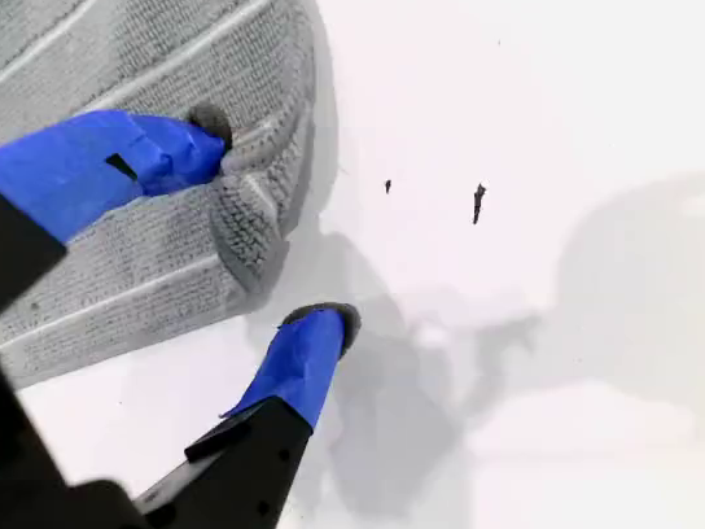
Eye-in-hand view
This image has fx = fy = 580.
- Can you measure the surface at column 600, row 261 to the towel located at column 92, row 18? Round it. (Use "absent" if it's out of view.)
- approximately 15 cm
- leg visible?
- no
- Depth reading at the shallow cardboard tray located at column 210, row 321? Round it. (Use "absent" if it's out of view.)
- absent
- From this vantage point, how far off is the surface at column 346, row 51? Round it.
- approximately 14 cm
